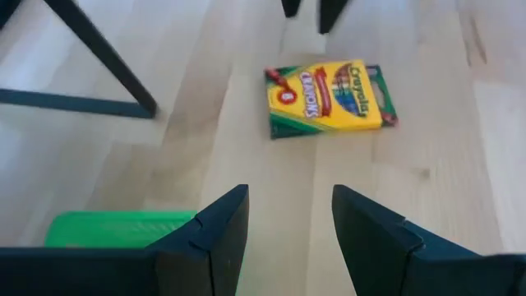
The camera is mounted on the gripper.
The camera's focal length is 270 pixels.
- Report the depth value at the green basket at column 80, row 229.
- From the lens, the green basket at column 80, row 229 is about 17.0 centimeters away.
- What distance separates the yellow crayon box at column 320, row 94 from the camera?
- The yellow crayon box at column 320, row 94 has a depth from the camera of 24.4 centimeters.
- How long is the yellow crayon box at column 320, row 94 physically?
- The real-world length of the yellow crayon box at column 320, row 94 comes to approximately 11.4 centimeters.
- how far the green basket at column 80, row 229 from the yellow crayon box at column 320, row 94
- The vector from the green basket at column 80, row 229 to the yellow crayon box at column 320, row 94 has a length of 21.2 centimeters.
